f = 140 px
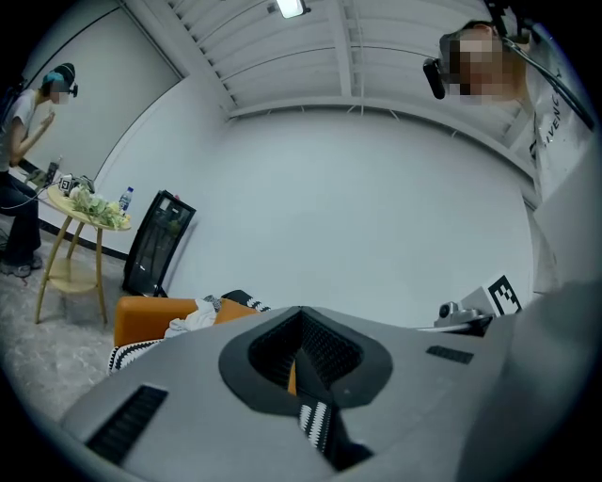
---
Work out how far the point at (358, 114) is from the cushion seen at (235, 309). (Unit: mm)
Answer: About 2062 mm.
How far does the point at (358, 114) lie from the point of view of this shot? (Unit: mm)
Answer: About 1223 mm.
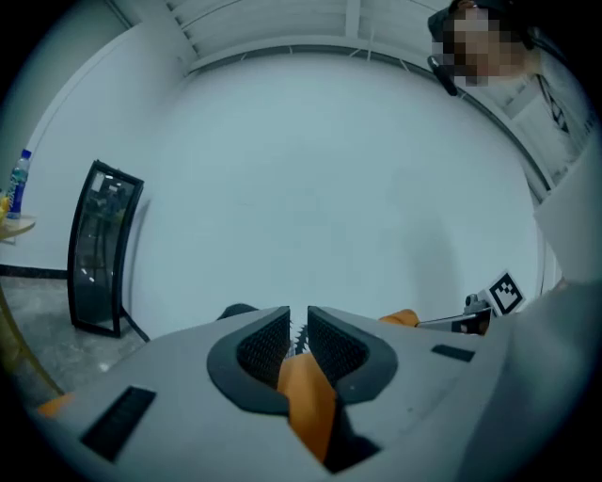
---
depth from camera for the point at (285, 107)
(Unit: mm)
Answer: About 621 mm.
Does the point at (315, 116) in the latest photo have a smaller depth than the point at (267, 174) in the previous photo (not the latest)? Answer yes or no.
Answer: Yes.
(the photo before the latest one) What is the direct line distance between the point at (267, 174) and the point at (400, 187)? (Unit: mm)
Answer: About 1087 mm.
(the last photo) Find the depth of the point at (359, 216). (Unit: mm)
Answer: About 495 mm.
